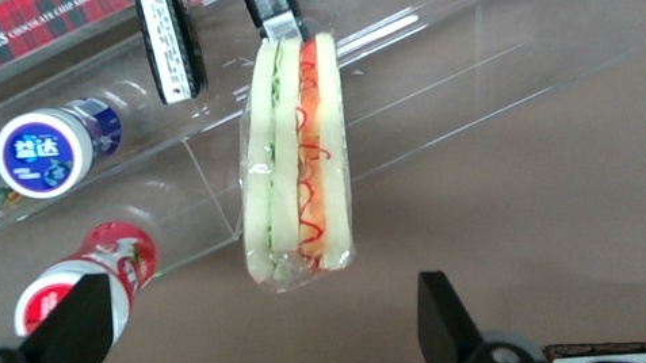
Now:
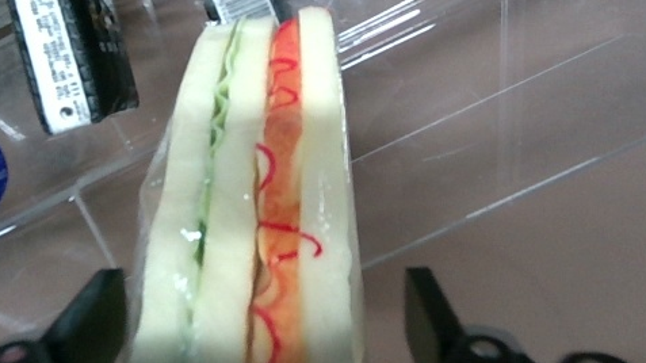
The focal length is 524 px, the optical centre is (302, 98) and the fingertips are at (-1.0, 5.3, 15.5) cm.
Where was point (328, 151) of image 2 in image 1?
[333, 112]
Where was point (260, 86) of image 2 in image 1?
[295, 77]
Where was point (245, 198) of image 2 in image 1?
[293, 133]
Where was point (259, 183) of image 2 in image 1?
[299, 126]
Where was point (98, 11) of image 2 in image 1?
[191, 30]
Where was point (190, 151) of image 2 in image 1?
[262, 110]
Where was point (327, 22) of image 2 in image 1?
[331, 41]
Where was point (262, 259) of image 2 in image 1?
[302, 161]
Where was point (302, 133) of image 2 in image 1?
[320, 102]
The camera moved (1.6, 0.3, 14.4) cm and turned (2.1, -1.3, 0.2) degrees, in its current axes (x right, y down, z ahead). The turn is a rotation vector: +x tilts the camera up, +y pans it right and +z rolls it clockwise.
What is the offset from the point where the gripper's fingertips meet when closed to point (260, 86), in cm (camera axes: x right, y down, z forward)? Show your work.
In image 1: (295, 77)
Lens distortion: small
Without the rotation = (295, 77) rotated by (-2.1, 1.3, -0.2) degrees = (307, 96)
Disparity in x = 307 − 260 = 47 px
Pixels from centre = 307 − 302 = 5 px
Depth = (focal length × move right − pixels from centre × move ahead) ÷ disparity = (524 × 1.6 − 5 × 14.4) ÷ 47 = (838.4 − 72) ÷ 47 = 766.4 ÷ 47 = 16.3 cm
Right of the camera = (x − centre x) × depth ÷ focal length = (260 − 302) × 16.3 ÷ 524 = -1.3 cm
Down from the camera = (y − centre y) × depth ÷ focal length = (86 − 98) × 16.3 ÷ 524 = -0.4 cm
Offset = (right, down, depth) − fingertips = (-1.3, -0.4, 16.3) − (-1.0, 5.3, 15.5) = (-0.3, -5.7, 0.8) cm
If I closed now, would that point be between the fingertips? no
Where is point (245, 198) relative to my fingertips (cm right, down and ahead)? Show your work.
In image 1: (293, 133)
Lens distortion: small
Without the rotation = (293, 133) rotated by (-2.1, 1.3, -0.2) degrees = (305, 152)
Disparity in x = 305 − 245 = 60 px
Pixels from centre = 305 − 302 = 3 px
Depth = (focal length × move right − pixels from centre × move ahead) ÷ disparity = (524 × 1.6 − 3 × 14.4) ÷ 60 = (838.4 − 43.2) ÷ 60 = 795.2 ÷ 60 = 13.3 cm
Right of the camera = (x − centre x) × depth ÷ focal length = (245 − 302) × 13.3 ÷ 524 = -1.4 cm
Down from the camera = (y − centre y) × depth ÷ focal length = (198 − 98) × 13.3 ÷ 524 = 2.5 cm
Offset = (right, down, depth) − fingertips = (-1.4, 2.5, 13.3) − (-1.0, 5.3, 15.5) = (-0.4, -2.8, -2.2) cm
If I closed now, would that point be between the fingertips? no
